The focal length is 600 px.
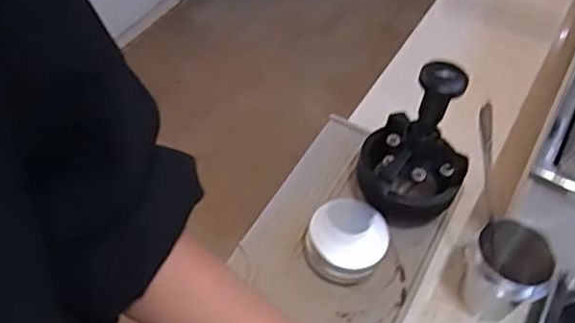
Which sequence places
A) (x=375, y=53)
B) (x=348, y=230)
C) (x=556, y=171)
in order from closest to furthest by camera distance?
(x=556, y=171) < (x=348, y=230) < (x=375, y=53)

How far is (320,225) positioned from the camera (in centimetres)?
47.9

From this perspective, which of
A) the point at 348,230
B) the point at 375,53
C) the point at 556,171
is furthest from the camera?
the point at 375,53

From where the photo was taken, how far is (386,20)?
183.8 cm

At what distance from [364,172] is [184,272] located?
0.728 feet

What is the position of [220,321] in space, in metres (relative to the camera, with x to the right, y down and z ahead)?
(-0.035, 0.083, 0.314)

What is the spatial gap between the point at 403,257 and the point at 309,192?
10.3cm

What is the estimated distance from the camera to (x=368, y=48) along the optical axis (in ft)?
5.794

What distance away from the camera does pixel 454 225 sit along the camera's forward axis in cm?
52.5

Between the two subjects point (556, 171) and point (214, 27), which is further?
point (214, 27)

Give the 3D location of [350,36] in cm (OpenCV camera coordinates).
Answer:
(18.9, -37.7, 181.4)

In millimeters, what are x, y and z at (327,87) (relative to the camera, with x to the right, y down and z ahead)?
(116, -215, 1762)

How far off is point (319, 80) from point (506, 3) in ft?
3.468

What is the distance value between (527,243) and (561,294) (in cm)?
4.7

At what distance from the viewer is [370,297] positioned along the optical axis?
1.569 feet

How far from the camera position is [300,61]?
1.804 m

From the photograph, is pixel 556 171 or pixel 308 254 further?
pixel 308 254

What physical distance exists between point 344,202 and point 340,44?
1.369 metres

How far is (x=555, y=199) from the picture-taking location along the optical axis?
43.4 cm

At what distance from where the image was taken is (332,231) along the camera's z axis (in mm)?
477

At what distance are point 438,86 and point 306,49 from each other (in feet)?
4.663

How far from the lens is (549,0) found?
2.413ft

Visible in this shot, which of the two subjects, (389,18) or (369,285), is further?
(389,18)
